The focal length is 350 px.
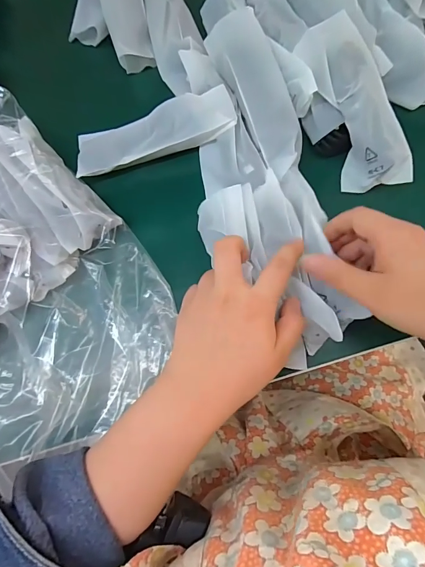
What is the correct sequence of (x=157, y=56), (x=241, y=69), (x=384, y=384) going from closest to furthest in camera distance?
(x=241, y=69) < (x=157, y=56) < (x=384, y=384)

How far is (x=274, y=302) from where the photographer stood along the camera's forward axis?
0.246 meters

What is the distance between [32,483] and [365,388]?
0.368 meters

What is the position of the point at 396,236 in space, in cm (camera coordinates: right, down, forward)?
(12.0, -3.1, 22.8)

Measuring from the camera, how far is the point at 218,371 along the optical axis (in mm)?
234

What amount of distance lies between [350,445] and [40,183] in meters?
0.394

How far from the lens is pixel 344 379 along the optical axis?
1.469 feet

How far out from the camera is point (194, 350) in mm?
238

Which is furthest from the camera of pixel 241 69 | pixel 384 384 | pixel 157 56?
pixel 384 384

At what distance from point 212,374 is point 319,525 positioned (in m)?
0.101

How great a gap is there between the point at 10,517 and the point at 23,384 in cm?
13.0

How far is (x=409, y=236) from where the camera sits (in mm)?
227

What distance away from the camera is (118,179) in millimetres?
346

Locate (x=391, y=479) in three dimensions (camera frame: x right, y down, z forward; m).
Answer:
(0.108, 0.118, 0.210)

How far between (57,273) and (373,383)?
38.4 cm

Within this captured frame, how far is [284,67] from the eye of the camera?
0.309 metres

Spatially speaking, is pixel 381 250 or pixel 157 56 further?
pixel 157 56

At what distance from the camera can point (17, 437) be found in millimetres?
303

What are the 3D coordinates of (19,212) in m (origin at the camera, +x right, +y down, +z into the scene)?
(-0.166, -0.061, 0.299)

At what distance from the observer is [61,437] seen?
0.992 feet

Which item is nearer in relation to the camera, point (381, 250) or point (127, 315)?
point (381, 250)

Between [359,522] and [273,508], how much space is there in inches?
2.31

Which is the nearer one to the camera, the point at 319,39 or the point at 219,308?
the point at 219,308
